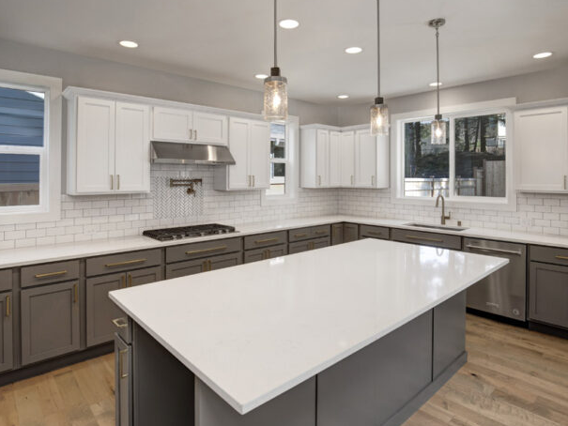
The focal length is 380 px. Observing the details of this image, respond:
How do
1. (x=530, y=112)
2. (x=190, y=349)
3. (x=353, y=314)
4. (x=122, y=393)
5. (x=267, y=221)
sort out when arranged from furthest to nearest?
1. (x=267, y=221)
2. (x=530, y=112)
3. (x=122, y=393)
4. (x=353, y=314)
5. (x=190, y=349)

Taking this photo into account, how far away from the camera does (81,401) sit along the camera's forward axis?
267cm

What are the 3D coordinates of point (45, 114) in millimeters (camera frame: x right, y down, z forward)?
(-2167, -902, 3465)

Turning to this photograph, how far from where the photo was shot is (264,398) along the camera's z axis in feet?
3.53

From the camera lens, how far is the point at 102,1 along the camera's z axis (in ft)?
8.31

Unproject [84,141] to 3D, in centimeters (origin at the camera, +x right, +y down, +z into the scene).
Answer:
(-176, -64, 337)

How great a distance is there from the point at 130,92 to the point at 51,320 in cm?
229

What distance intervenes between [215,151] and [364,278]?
251 centimetres

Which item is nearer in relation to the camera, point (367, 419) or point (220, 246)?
point (367, 419)

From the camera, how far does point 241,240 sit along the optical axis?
13.8 ft

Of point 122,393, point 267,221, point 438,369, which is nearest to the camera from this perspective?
point 122,393

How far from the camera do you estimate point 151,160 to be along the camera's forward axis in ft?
12.3

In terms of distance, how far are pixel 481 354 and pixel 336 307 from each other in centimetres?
222

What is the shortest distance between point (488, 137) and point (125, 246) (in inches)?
168

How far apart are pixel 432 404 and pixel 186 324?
1896mm

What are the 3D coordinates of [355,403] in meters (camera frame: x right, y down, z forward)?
(0.36, 0.95, 1.91)

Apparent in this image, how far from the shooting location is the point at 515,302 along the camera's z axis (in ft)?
12.5

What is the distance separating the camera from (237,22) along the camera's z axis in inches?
112

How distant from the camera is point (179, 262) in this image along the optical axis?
3671 mm

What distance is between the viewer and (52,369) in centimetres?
311

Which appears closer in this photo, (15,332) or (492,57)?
(15,332)

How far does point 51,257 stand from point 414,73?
12.9 feet

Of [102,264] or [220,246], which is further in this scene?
[220,246]
